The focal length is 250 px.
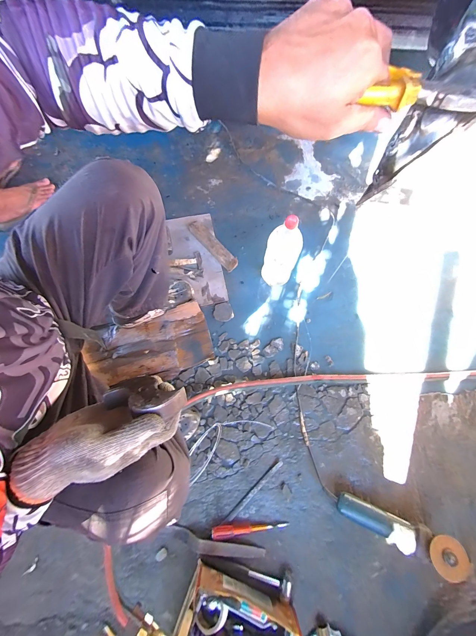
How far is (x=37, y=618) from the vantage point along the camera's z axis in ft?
2.06

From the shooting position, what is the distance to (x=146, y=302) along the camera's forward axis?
70.9 cm

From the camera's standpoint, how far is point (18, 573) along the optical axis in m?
0.64

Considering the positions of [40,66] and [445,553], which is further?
[445,553]

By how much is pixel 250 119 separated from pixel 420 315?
91.8 cm

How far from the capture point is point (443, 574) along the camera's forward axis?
0.56m

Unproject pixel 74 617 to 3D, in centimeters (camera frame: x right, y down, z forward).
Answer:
(-40.1, 73.5, 62.2)

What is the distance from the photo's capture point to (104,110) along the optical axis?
23.6 centimetres

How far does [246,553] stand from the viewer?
642 millimetres

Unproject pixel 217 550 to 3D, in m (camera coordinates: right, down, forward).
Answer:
(-0.052, 0.583, 0.635)

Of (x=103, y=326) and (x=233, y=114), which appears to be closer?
(x=233, y=114)

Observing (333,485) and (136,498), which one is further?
(333,485)

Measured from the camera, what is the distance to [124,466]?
0.29 meters

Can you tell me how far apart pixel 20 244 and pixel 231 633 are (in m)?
0.93

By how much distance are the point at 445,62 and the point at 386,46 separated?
6.0 cm

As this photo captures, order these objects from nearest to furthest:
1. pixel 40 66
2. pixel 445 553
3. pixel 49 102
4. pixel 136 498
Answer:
pixel 40 66
pixel 49 102
pixel 136 498
pixel 445 553

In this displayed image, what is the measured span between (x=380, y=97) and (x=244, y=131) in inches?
42.85

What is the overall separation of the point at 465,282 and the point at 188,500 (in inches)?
45.05

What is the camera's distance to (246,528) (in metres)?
0.67

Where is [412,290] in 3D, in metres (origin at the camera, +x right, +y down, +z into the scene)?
(0.636, -0.100, 0.923)

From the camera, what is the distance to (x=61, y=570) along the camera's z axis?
0.65 meters

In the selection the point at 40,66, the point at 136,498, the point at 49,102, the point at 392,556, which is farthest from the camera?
the point at 392,556

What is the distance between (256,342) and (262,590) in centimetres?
61.5
